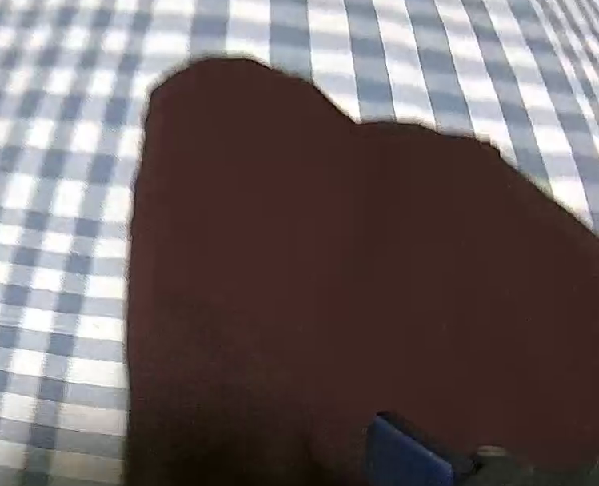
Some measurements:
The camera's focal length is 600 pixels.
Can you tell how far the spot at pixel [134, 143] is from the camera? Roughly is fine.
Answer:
Roughly 37cm from the viewpoint.
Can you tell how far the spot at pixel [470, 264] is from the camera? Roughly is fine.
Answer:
Roughly 30cm from the viewpoint.
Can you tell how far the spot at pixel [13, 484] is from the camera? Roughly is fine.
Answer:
Roughly 24cm from the viewpoint.
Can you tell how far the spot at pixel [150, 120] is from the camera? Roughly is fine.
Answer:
Roughly 31cm from the viewpoint.
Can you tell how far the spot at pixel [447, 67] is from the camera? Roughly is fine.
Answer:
Roughly 47cm from the viewpoint.
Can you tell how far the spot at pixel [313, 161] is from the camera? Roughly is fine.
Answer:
Roughly 31cm from the viewpoint.
